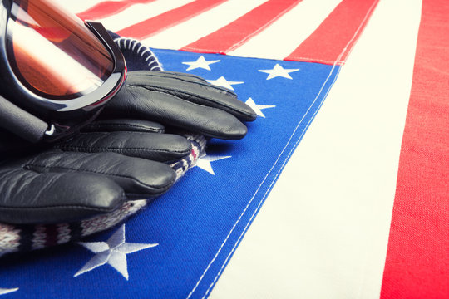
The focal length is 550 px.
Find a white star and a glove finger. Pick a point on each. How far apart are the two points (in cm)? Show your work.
White star: pixel (111, 252), depth ≈ 35.2 cm
Glove finger: pixel (111, 169), depth ≈ 34.7 cm
Offset across the image ≈ 5.4 cm
Depth offset = 35.2 - 34.7 = 0.5 cm
Straight-line distance = √(offset across the image² + depth offset²) = √(5.4² + 0.5²) = 5.4 cm
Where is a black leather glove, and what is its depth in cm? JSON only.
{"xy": [181, 104], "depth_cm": 42.2}
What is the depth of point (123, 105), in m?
0.412
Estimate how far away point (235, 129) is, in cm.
41.6
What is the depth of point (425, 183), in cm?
39.2
